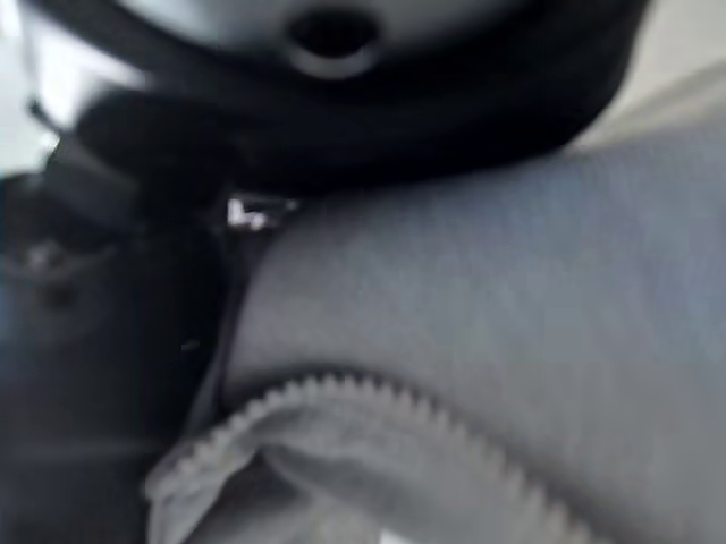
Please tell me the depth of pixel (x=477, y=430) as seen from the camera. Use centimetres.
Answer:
Approximately 5.5 centimetres
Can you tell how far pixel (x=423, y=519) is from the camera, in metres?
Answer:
Approximately 0.076 metres
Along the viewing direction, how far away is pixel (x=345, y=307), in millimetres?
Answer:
Approximately 61 millimetres
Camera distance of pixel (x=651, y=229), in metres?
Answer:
Approximately 0.060 metres
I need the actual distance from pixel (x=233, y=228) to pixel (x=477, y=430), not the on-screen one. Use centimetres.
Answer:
Approximately 5.8 centimetres
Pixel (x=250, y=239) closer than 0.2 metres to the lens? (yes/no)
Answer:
Yes
